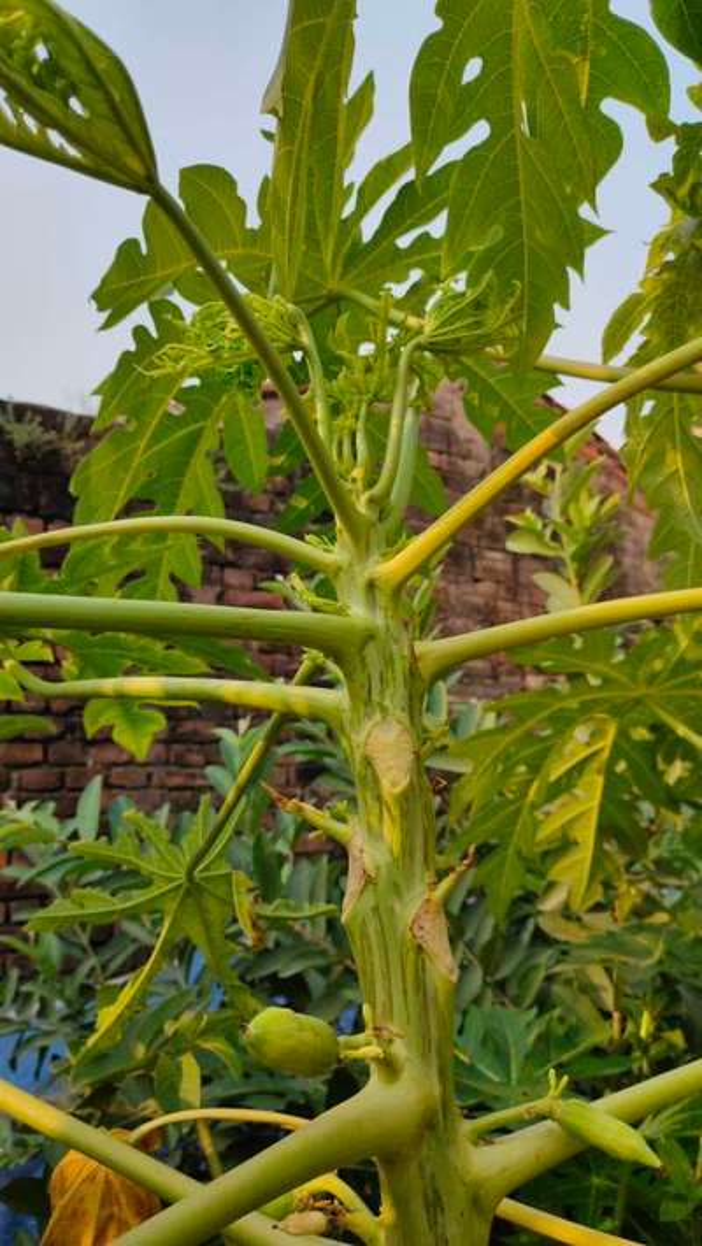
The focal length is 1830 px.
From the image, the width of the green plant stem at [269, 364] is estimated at 0.01 m.
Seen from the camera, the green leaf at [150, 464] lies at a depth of 1.72 m.
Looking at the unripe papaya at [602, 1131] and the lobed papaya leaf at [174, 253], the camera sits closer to the unripe papaya.
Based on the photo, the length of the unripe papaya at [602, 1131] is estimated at 0.07 m.
